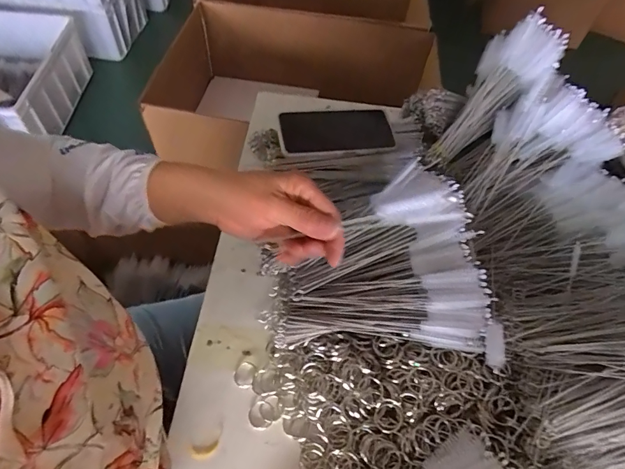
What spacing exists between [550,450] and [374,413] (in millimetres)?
147

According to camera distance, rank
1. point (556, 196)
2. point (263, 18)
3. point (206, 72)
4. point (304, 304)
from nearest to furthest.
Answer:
point (304, 304) → point (556, 196) → point (263, 18) → point (206, 72)

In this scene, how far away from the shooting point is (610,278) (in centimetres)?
39.8

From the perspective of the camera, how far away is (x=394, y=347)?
0.40 m

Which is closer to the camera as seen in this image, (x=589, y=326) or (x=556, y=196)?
(x=589, y=326)

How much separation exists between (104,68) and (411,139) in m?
1.78

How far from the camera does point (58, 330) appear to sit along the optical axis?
0.704 ft

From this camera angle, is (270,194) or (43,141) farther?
(43,141)

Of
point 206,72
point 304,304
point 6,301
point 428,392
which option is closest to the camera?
point 6,301

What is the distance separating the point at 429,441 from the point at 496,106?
0.42m

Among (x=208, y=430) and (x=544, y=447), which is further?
(x=208, y=430)

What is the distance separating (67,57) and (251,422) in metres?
1.75

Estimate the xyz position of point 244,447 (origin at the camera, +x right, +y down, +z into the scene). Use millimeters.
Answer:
(-63, 199, 370)

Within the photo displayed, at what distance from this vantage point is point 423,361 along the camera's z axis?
0.38 m

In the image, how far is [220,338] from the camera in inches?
16.76

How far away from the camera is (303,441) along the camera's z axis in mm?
370

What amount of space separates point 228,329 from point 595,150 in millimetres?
490

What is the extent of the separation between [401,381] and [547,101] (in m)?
0.37

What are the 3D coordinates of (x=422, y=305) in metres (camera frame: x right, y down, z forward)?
(0.108, 0.070, 0.389)

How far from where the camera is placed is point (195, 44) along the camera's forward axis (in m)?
1.06

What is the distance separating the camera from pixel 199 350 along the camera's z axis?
16.44 inches

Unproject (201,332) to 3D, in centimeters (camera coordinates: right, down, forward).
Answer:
(-12.1, 10.7, 42.9)

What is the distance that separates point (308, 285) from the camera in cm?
42.1
